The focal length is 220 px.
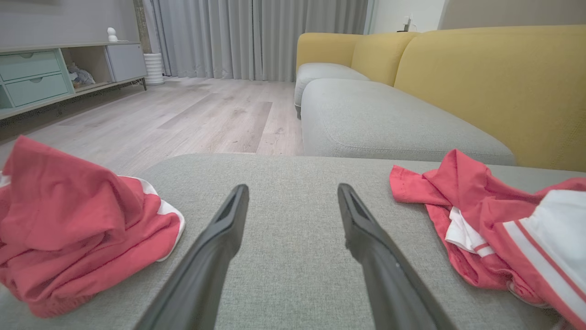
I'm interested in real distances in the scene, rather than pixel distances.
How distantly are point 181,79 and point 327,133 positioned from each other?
11.052ft

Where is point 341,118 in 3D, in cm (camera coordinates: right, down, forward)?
(15.6, -17.8, 71.4)

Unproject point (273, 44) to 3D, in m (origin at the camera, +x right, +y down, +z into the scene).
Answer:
(-0.292, -1.935, 3.303)

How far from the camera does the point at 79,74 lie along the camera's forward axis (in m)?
1.840

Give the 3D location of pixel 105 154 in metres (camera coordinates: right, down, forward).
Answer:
(-1.012, -0.104, 1.170)

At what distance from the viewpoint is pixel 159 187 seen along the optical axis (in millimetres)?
324

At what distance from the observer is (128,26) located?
253.8 centimetres

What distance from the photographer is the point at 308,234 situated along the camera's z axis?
0.789 ft

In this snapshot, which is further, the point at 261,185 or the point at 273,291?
the point at 261,185

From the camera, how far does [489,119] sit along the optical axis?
2.466ft

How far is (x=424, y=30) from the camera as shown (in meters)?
1.696

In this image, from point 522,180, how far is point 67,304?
0.609 meters

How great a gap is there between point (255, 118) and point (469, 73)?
138.8 cm

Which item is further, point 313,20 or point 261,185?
point 313,20

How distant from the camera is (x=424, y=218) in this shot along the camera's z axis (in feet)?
0.867

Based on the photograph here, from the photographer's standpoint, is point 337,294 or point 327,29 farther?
point 327,29

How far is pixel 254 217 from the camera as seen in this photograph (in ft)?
0.856

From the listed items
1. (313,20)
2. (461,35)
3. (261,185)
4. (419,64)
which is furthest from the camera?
(313,20)

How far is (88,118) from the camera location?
1650mm

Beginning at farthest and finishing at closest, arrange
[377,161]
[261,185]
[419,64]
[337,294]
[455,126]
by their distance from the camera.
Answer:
[419,64] > [455,126] > [377,161] > [261,185] > [337,294]

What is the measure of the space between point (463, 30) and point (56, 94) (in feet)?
8.251

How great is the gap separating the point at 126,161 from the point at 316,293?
4.241 ft

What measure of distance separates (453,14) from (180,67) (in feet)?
11.538
